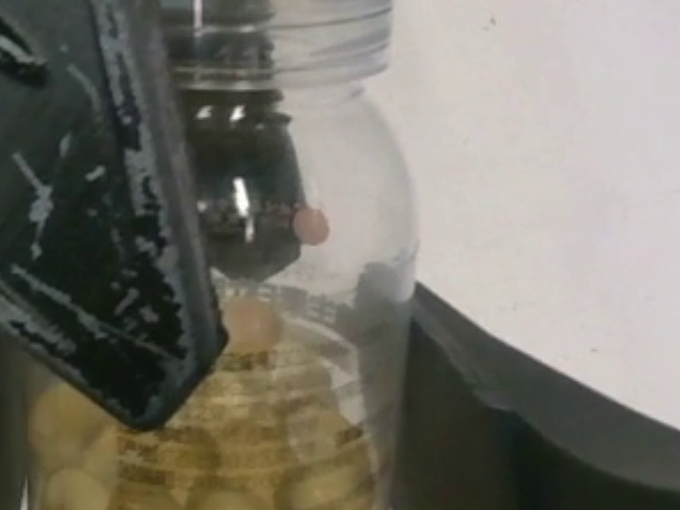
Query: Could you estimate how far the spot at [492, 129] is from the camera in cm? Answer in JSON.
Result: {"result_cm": 44.3}
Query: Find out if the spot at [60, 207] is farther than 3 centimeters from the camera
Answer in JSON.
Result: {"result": true}
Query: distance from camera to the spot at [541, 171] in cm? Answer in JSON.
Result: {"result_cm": 44.5}
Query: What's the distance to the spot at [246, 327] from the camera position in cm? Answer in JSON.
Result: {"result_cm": 9.9}
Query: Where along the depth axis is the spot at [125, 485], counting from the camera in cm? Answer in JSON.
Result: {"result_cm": 10.3}
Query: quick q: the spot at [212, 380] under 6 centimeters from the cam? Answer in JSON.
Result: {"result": false}
